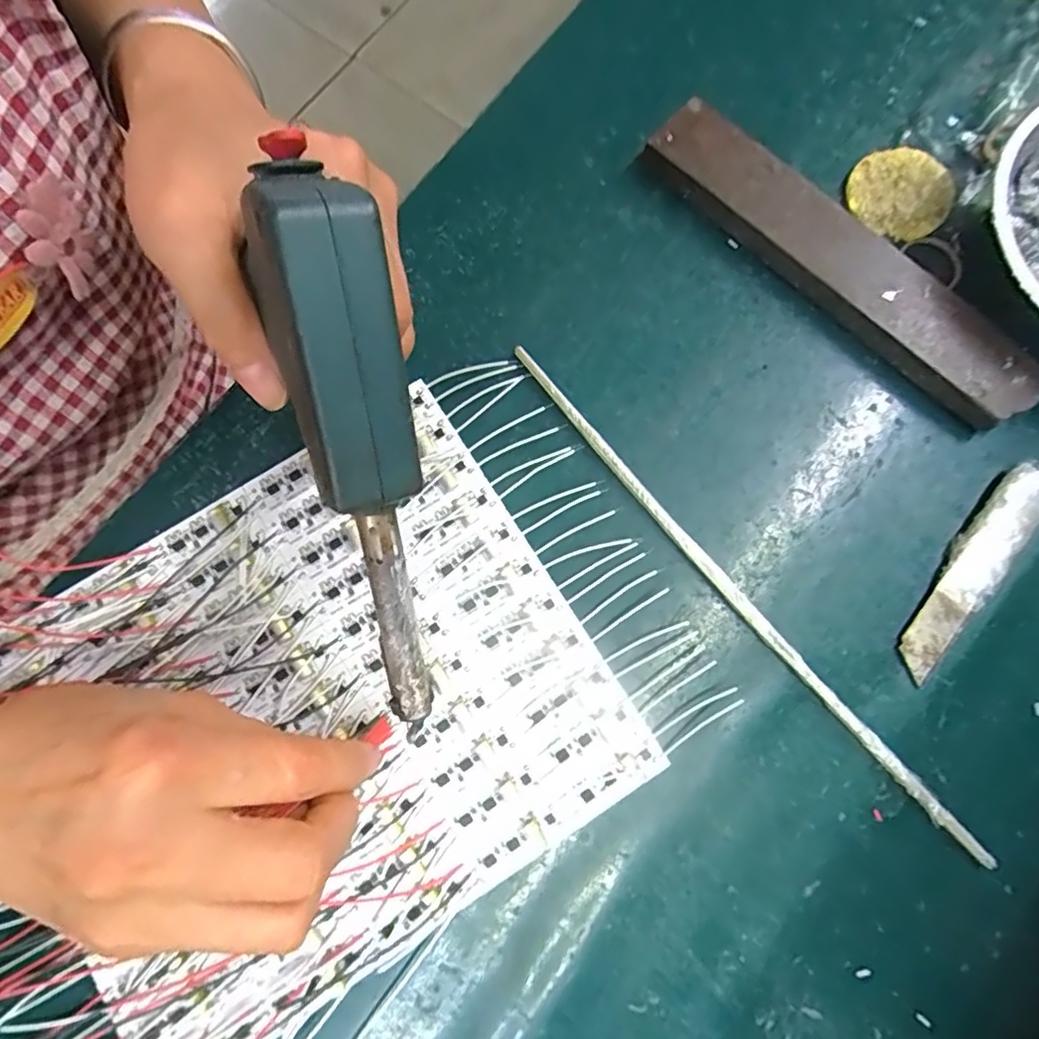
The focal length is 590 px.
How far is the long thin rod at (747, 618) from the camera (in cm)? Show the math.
Edge pixels: (515, 357), (989, 870)
Actual size ≈ 29.1 cm
Size in the image = √((989 − 515)² + (870 − 357)²) = 698 px
Distance from the camera = focal length × actual size ÷ size in the image = 590 × 29.1 ÷ 698 = 24.6 cm
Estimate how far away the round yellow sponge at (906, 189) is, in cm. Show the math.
Edge pixels: (843, 193), (956, 193)
Actual size ≈ 5.3 cm
Size in the image = 956 − 843 = 113 px
Distance from the camera = focal length × actual size ÷ size in the image = 590 × 5.3 ÷ 113 = 27.7 cm
